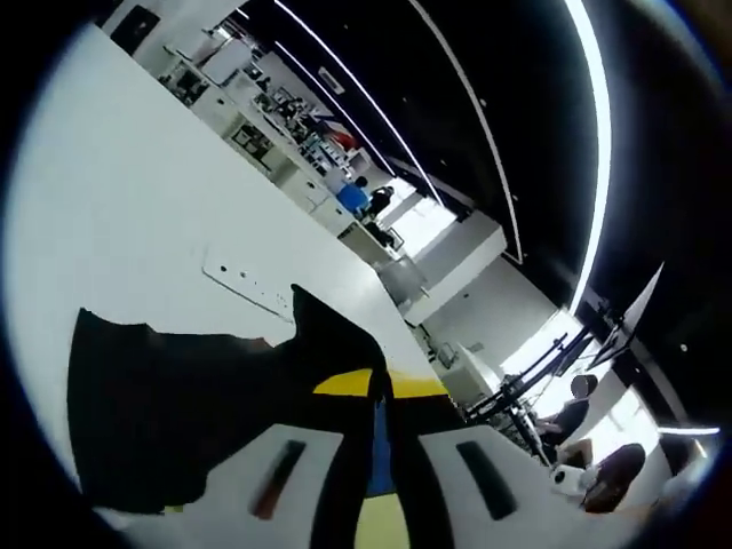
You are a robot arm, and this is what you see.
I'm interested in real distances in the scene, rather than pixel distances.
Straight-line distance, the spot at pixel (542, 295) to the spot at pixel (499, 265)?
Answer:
Close to 122.1 centimeters.
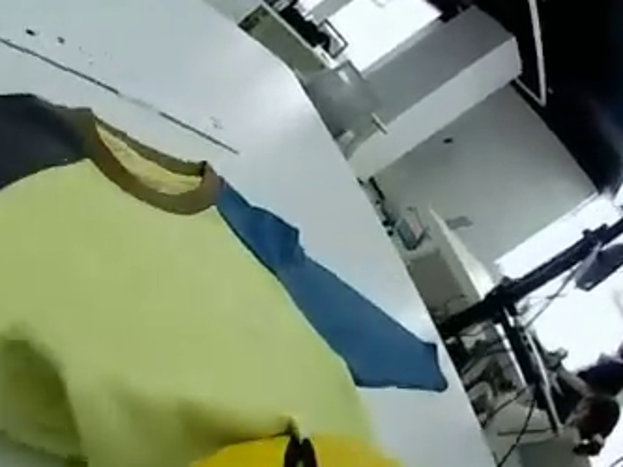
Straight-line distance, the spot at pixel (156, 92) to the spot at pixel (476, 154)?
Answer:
Close to 503.4 centimeters.
